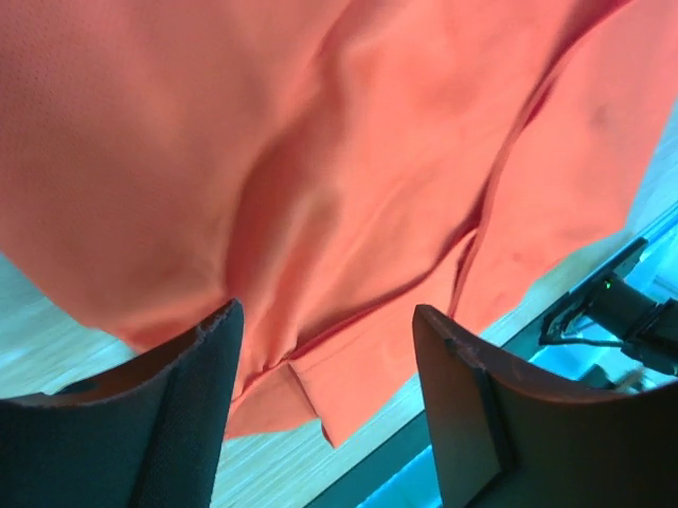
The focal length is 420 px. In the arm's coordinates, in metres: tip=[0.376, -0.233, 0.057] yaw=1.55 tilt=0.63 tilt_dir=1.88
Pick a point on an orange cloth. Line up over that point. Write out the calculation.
Orange cloth: at (337, 164)
Where the gripper would land: (275, 248)
Offset right in the image ≈ 0.031 m
Offset up in the image ≈ 0.031 m
Image right, in the arm's axes = (cos(yaw), sin(yaw)) = (cos(1.55), sin(1.55)) = (0.021, 1.000)
Image up, in the arm's axes = (-sin(yaw), cos(yaw)) = (-1.000, 0.021)
Move = offset right * image right + offset up * image up = 0.031 * (0.021, 1.000) + 0.031 * (-1.000, 0.021) = (-0.030, 0.032) m
Goal = tip + move = (0.376, -0.233) + (-0.030, 0.032) = (0.346, -0.201) m
Length of the move = sqrt((-0.030)^2 + 0.032^2) = 0.044 m
Lined up before the move (within 0.02 m)? 0.044 >= 0.02, so no
